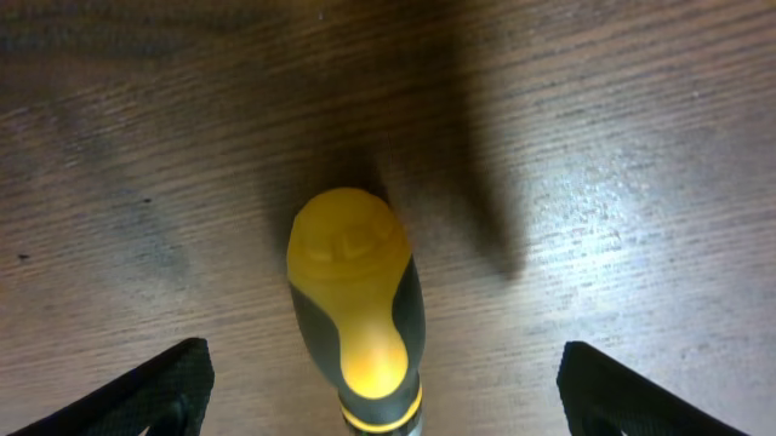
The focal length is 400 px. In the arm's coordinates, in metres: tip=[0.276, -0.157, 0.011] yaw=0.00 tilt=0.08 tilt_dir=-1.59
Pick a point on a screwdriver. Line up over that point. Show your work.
Screwdriver: at (349, 279)
Where the gripper would land: (383, 360)
Offset right in the image: about -0.007 m
Offset up in the image: about 0.028 m
Image right, in the arm's axes = (cos(yaw), sin(yaw)) = (cos(0.00), sin(0.00)) = (1.000, 0.000)
Image up, in the arm's axes = (-sin(yaw), cos(yaw)) = (0.000, 1.000)
Move = offset right * image right + offset up * image up = -0.007 * (1.000, 0.000) + 0.028 * (0.000, 1.000) = (-0.007, 0.028) m
New position = tip + move = (0.276, -0.157) + (-0.007, 0.028) = (0.269, -0.129) m
Distance to move = sqrt((-0.007)^2 + 0.028^2) = 0.029 m
Lined up to begin with (within 0.02 m)? 0.029 >= 0.02, so no
